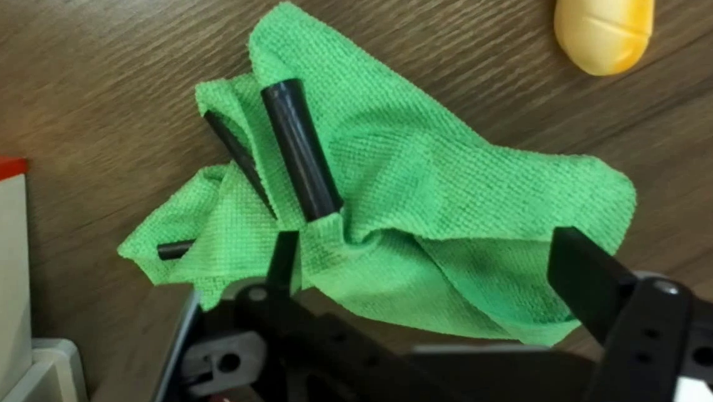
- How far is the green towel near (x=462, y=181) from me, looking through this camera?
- 17.5 centimetres.
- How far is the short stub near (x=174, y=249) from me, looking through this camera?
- 20.2 centimetres.
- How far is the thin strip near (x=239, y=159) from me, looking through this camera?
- 18.1 centimetres.
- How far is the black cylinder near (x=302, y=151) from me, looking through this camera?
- 16.2 centimetres.
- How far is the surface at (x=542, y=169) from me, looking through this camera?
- 17.4 centimetres.
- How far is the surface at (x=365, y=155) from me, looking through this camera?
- 18.0 centimetres.
